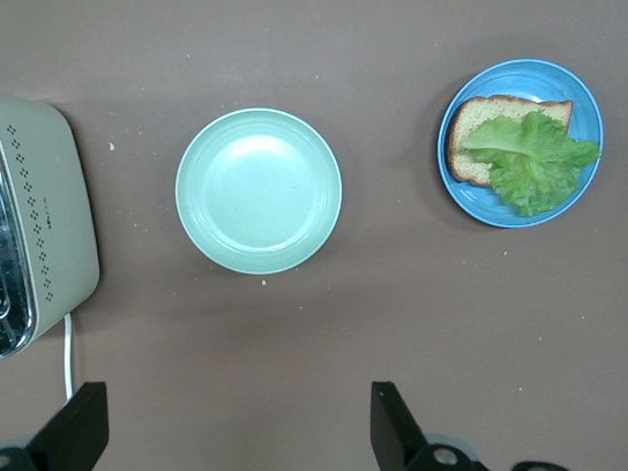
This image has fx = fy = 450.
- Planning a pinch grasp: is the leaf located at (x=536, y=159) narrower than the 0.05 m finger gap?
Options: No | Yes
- No
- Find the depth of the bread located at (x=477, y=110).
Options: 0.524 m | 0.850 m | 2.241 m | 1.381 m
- 0.524 m
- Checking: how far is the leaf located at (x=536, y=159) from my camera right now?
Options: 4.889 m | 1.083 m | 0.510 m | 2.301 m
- 0.510 m
